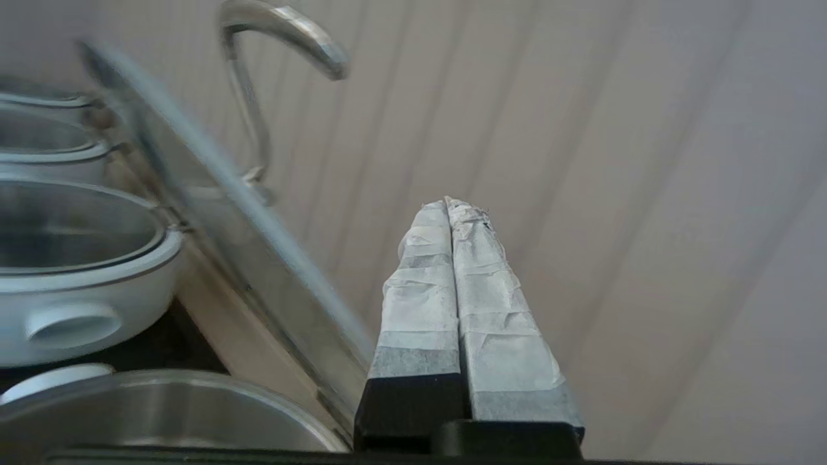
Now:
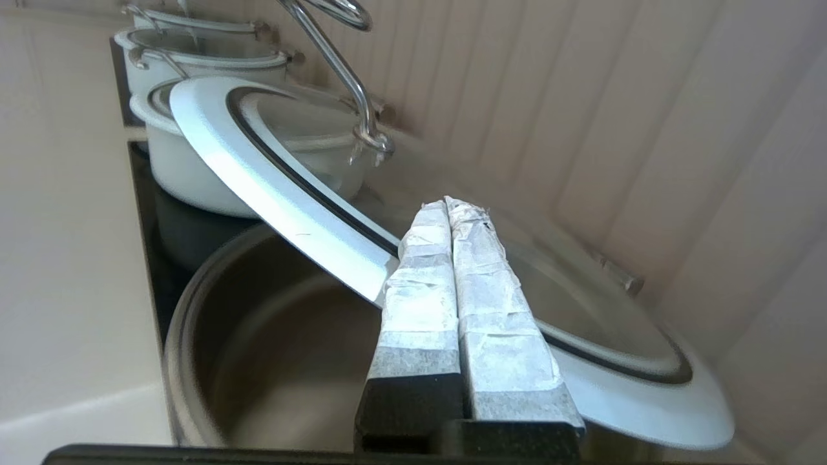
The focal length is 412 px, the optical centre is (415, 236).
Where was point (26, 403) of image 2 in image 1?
out of view
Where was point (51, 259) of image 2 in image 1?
out of view
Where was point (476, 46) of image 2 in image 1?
[289, 177]
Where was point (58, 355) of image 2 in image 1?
out of view
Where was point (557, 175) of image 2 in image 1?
[358, 314]
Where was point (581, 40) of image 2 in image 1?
[369, 196]
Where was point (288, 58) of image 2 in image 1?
[110, 147]
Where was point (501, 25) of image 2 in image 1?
[308, 165]
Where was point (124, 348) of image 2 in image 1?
out of view
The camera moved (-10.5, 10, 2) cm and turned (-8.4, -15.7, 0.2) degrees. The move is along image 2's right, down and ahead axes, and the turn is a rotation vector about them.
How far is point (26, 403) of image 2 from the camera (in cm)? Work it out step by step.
Match in image 1: out of view, so can't triangulate
Estimated depth ~ 29.3 cm
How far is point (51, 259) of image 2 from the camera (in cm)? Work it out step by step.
Match in image 1: out of view, so can't triangulate
Estimated depth ~ 42.4 cm
